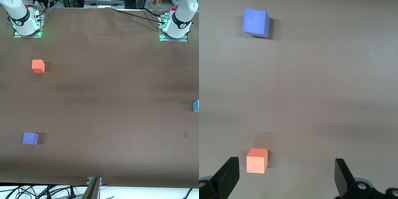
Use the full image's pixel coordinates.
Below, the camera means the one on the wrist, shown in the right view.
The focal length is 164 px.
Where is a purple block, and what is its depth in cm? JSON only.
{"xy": [256, 22], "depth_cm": 45.3}
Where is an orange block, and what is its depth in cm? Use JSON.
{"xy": [257, 160], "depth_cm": 55.3}
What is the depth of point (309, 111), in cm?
57.1
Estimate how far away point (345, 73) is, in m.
0.543
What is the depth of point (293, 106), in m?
0.567
